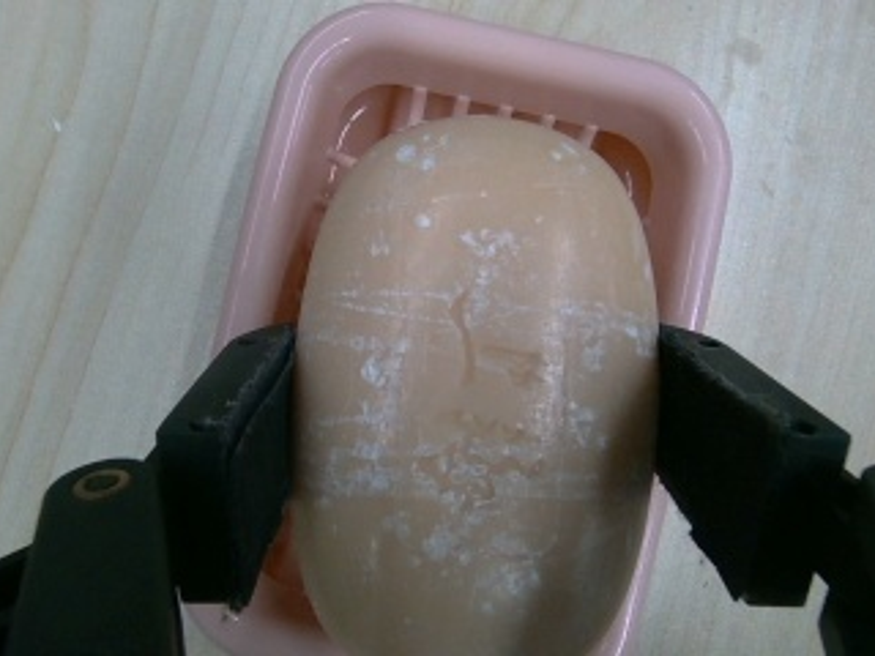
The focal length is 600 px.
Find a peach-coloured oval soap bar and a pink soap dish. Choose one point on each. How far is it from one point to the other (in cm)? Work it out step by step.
Peach-coloured oval soap bar: pixel (477, 403), depth ≈ 7.7 cm
Pink soap dish: pixel (395, 64), depth ≈ 12.1 cm
Difference across the image ≈ 6.5 cm
Depth difference = 12.1 - 7.7 = 4.4 cm
Distance = sqrt(difference across the image^2 + depth difference^2) = sqrt(6.5^2 + 4.4^2) = 7.8 cm
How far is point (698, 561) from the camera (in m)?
0.138
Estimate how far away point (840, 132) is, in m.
0.141
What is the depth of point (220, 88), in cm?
14.0
